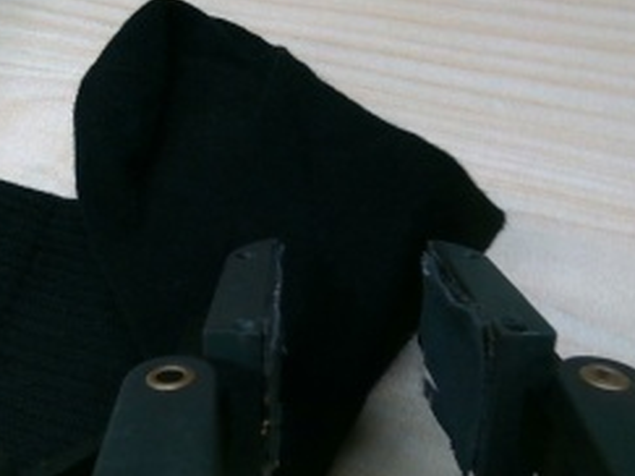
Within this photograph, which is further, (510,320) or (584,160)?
(584,160)

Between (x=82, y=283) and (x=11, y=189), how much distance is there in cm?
3.8

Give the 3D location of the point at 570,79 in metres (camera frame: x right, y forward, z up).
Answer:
(0.076, 0.172, 0.047)

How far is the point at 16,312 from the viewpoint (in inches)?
5.62

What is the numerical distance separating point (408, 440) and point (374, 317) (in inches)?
1.23

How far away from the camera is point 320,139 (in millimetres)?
157

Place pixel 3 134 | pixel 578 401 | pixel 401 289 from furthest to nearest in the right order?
1. pixel 3 134
2. pixel 401 289
3. pixel 578 401

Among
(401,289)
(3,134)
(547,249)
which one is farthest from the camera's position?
(3,134)

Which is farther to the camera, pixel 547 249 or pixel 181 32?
pixel 181 32

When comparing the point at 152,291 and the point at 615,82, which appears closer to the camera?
the point at 152,291

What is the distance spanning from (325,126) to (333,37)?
0.04m

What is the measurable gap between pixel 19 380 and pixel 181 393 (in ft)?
0.30

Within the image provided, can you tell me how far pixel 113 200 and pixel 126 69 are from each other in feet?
0.14

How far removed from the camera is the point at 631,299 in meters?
0.14

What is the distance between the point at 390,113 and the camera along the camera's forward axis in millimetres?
169

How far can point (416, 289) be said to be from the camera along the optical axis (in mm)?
126

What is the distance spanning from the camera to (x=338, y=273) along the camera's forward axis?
131mm

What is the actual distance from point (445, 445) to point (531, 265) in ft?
0.17

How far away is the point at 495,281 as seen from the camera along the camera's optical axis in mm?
89

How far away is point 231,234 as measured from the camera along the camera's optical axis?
145 mm

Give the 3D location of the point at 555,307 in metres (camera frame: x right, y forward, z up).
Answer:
(0.059, 0.142, -0.017)

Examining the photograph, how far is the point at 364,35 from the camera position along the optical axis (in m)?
0.18

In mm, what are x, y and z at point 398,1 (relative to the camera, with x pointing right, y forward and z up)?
(26, 188, 78)
